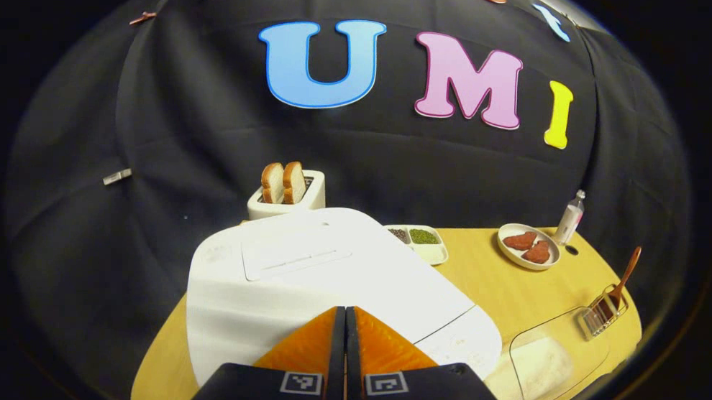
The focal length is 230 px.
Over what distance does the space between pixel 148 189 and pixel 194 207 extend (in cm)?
18.7

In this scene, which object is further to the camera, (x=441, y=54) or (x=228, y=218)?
(x=228, y=218)

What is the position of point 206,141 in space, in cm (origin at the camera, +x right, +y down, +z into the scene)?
(-41.2, -19.3, 52.7)

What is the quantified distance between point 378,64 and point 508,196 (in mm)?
618

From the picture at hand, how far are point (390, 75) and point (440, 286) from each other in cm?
55.5

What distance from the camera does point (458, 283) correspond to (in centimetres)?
41.5

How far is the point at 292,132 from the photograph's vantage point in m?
0.556

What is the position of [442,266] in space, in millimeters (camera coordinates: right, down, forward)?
(194, 165, 465)

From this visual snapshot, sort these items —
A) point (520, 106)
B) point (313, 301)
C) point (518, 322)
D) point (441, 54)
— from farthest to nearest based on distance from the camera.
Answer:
1. point (520, 106)
2. point (441, 54)
3. point (518, 322)
4. point (313, 301)

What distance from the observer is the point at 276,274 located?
0.610 feet

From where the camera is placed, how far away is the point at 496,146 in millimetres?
595

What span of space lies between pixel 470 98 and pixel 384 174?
36.3 cm

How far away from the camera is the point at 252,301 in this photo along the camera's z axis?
0.153 meters

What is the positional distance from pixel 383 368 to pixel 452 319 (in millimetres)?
99

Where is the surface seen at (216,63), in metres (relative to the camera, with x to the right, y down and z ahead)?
(-0.373, -0.440, 0.437)

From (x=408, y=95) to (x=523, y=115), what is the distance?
40.4 cm

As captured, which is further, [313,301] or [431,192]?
[431,192]

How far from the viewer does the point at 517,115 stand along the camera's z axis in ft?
1.794

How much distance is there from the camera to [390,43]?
0.460m

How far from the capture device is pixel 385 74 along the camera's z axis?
0.503 metres

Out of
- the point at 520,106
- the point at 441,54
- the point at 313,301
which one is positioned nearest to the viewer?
the point at 313,301

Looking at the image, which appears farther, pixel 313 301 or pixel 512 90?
pixel 512 90

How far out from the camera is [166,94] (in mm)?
430
